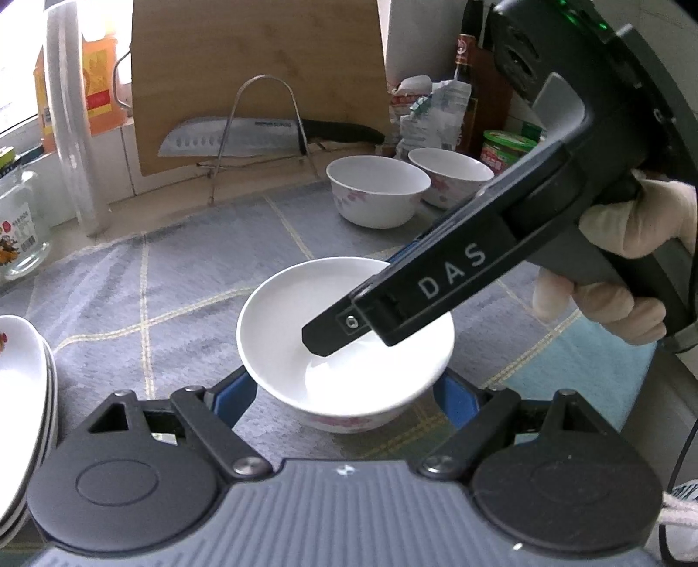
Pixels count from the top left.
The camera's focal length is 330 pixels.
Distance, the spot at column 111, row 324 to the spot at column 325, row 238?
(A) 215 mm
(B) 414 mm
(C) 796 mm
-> (A)
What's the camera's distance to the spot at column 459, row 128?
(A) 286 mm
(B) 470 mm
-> (B)
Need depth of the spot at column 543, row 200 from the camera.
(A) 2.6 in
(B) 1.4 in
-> (A)
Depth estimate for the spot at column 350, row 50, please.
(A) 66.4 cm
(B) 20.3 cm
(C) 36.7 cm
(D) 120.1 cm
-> (C)
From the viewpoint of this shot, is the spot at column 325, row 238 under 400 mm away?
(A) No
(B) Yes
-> (B)
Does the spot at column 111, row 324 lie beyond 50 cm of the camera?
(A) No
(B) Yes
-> (A)
